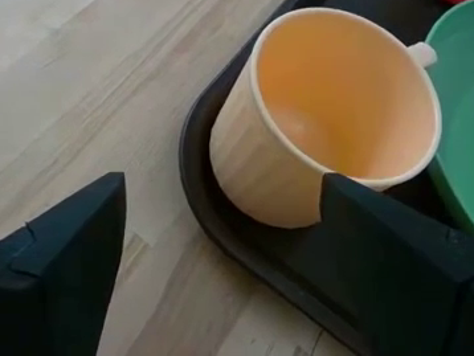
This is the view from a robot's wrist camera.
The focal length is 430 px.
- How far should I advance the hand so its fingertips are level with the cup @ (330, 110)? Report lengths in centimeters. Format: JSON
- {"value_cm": 12.5}
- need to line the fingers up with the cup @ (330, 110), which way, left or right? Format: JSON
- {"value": "right"}
